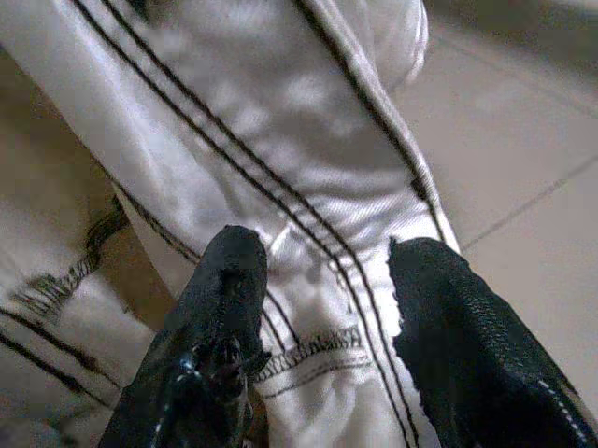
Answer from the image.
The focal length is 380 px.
Estimate depth: the surface at (562, 81).
A: 912 mm
B: 1902 mm
Answer: A
Is the camera closer to the surface at (519, 134) than to the surface at (434, 280)?
A: No
B: Yes
Answer: A
Please report the distance between the lens and the surface at (448, 283).
A: 43 mm
B: 74 mm
Answer: B
